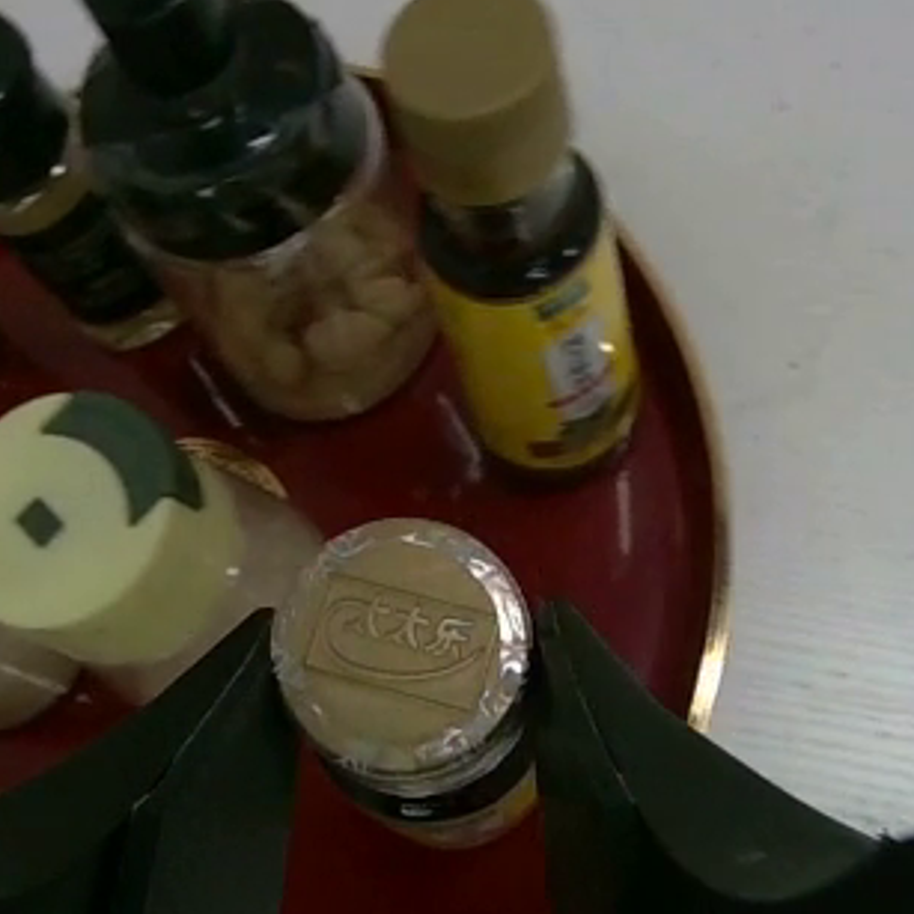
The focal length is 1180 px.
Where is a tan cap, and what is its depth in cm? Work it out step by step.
Location: (471, 66)
Endpoints: (392, 106), (562, 76)
Apparent size = √((562 - 392)² + (106 - 76)²) = 173 px
True size ≈ 2.6 cm
Depth = focal length · true size / apparent size = 1180 · 2.6 / 173 = 17.7 cm
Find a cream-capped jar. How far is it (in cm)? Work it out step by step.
Location: (400, 641)
Endpoints: (282, 686), (526, 681)
Apparent size = √((526 - 282)² + (686 - 681)²) = 244 px
True size ≈ 2.5 cm
Depth = focal length · true size / apparent size = 1180 · 2.5 / 244 = 12.1 cm
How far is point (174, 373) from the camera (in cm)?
34.8
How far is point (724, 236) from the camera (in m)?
0.334
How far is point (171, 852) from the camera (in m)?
0.083
